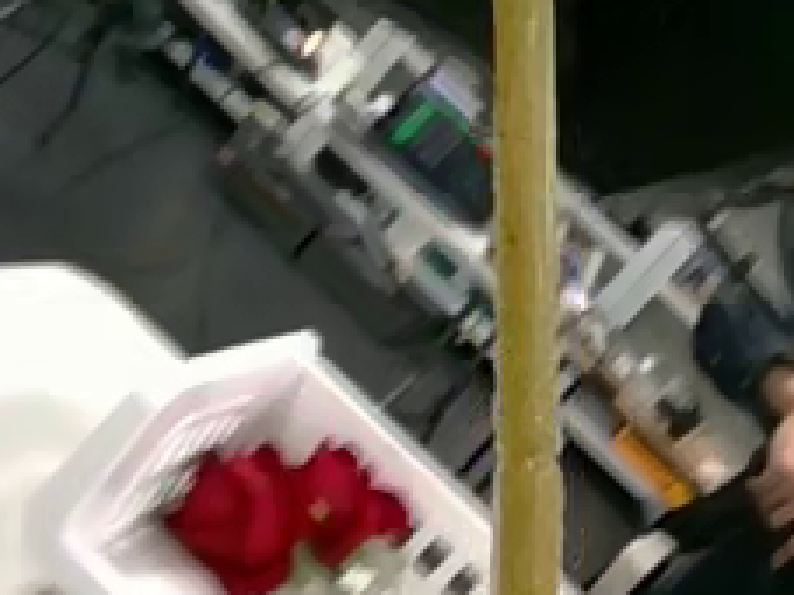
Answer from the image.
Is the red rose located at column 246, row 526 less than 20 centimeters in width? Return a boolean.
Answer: true
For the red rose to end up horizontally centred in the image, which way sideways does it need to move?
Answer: right
